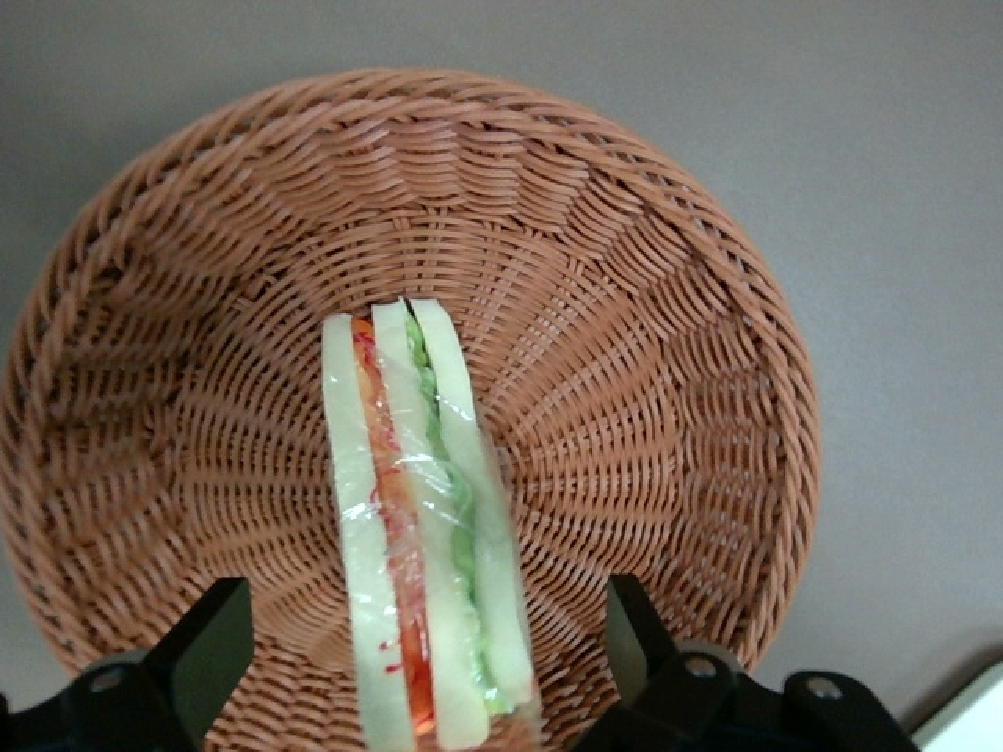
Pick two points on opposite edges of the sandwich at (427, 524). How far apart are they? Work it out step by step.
Actual size ≈ 5.1 cm
Opposite edges: (340, 535), (508, 515)
Apparent size = √((508 − 340)² + (535 − 515)²) = 169 px
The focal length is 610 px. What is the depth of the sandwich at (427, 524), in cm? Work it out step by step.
Distance from the camera = focal length × actual size / apparent size = 610 × 5.1 / 169 = 18.4 cm
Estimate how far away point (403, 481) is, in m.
0.18
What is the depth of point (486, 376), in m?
0.25
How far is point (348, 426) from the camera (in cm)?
19.3
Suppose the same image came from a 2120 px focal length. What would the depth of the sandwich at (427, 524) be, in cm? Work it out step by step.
Distance from the camera = focal length × actual size / apparent size = 2120 × 5.1 / 169 = 64.0 cm
